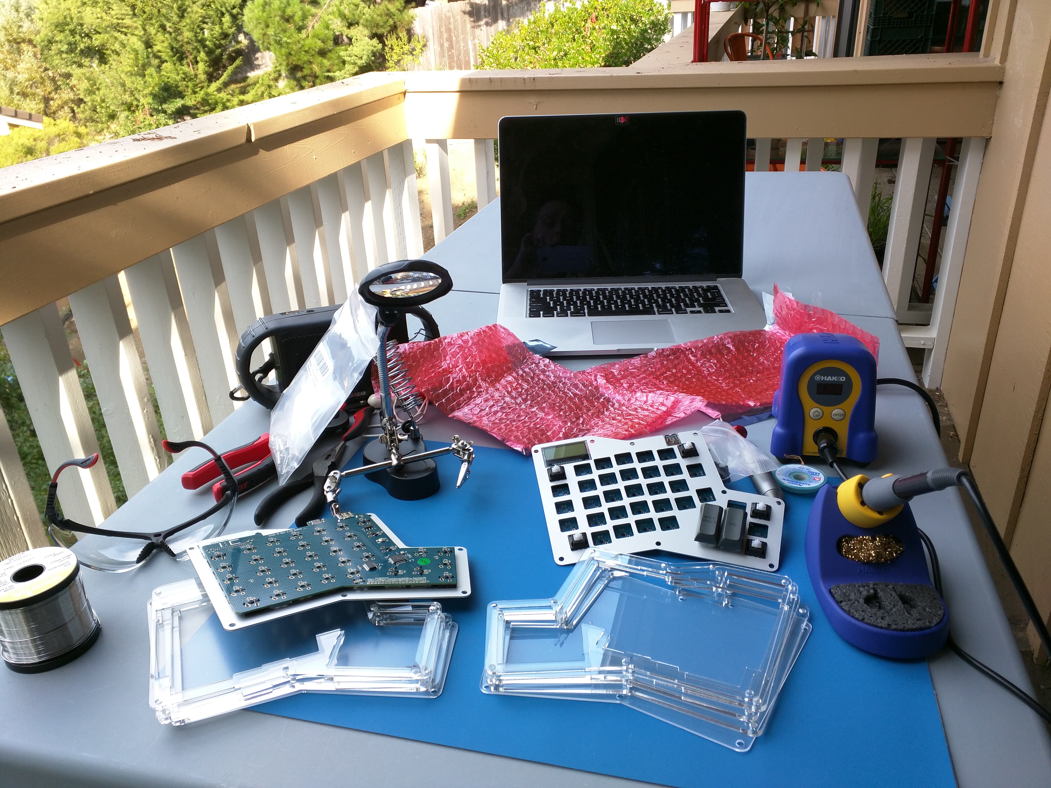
Query: Which would be longer on a tape measure, the helping hands tool seen at (x=397, y=434) or the laptop keyboard?
Result: laptop keyboard
Query: Grasp planning: width of the laptop, in inches? Leave out the unit.
Result: 12.4
